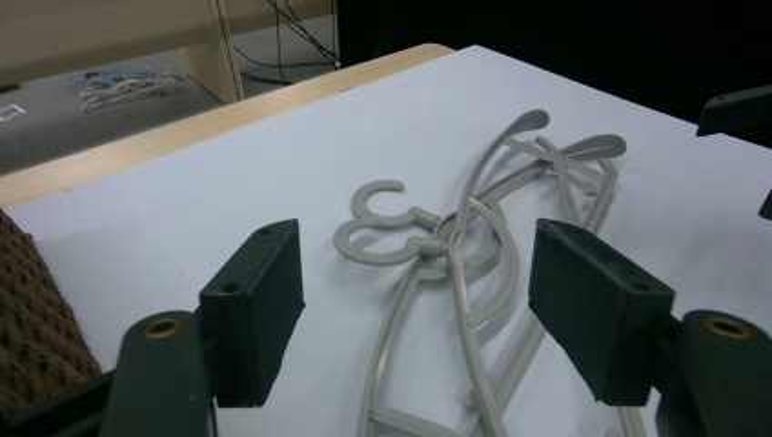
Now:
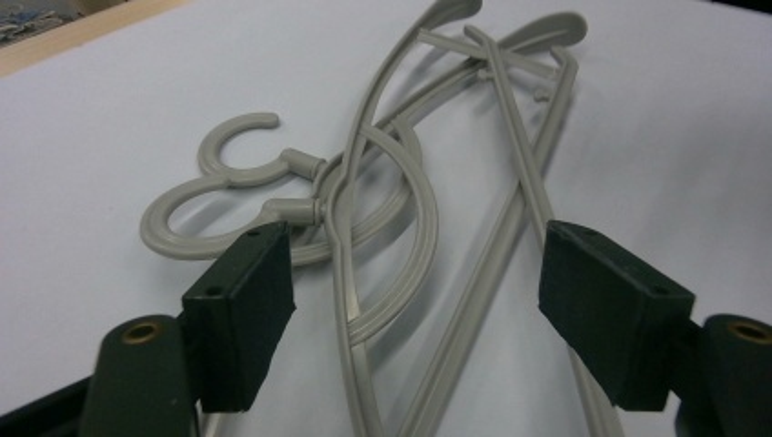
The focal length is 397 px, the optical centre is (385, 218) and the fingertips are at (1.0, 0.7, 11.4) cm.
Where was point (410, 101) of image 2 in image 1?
[497, 184]
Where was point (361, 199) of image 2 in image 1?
[463, 245]
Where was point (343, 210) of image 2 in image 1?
[457, 247]
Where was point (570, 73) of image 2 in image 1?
[612, 178]
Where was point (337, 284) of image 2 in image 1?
[456, 290]
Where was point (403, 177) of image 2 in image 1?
[493, 232]
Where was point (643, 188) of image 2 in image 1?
[662, 263]
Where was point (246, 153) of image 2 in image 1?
[383, 206]
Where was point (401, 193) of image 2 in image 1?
[493, 244]
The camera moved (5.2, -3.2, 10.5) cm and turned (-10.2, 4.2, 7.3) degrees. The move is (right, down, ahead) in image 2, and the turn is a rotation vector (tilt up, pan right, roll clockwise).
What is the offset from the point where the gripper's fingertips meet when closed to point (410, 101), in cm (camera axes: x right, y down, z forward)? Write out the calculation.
In image 1: (497, 184)
Lens distortion: small
Without the rotation = (497, 184) rotated by (10.2, -4.2, -7.3) degrees = (460, 100)
Shift in x = 460 - 410 = 50 px
Pixels from centre = 460 - 385 = 75 px
Depth = (focal length * move right - pixels from centre * move ahead) / shift = (397 * 5.2 - 75 * 10.5) / 50 = (2064.4 - 787.5) / 50 = 1276.9 / 50 = 25.5 cm
Right of the camera = (x - centre x) * depth / focal length = (410 - 385) * 25.5 / 397 = 1.6 cm
Down from the camera = (y - centre y) * depth / focal length = (101 - 218) * 25.5 / 397 = -7.5 cm
From the fingertips = (right, down, depth) - fingertips = (1.6, -7.5, 25.5) - (1.0, 0.7, 11.4) = (0.6, -8.2, 14.1) cm
If I closed now, would that point be between the fingertips? no
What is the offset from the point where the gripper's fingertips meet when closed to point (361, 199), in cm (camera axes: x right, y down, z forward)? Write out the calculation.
In image 1: (463, 245)
Lens distortion: small
Without the rotation = (463, 245) rotated by (10.2, -4.2, -7.3) degrees = (432, 166)
Shift in x = 432 - 361 = 71 px
Pixels from centre = 432 - 385 = 47 px
Depth = (focal length * move right - pixels from centre * move ahead) / shift = (397 * 5.2 - 47 * 10.5) / 71 = (2064.4 - 493.5) / 71 = 1570.9 / 71 = 22.1 cm
Right of the camera = (x - centre x) * depth / focal length = (361 - 385) * 22.1 / 397 = -1.3 cm
Down from the camera = (y - centre y) * depth / focal length = (199 - 218) * 22.1 / 397 = -1.1 cm
From the fingertips = (right, down, depth) - fingertips = (-1.3, -1.1, 22.1) - (1.0, 0.7, 11.4) = (-2.3, -1.8, 10.7) cm
If I closed now, would that point be between the fingertips? no
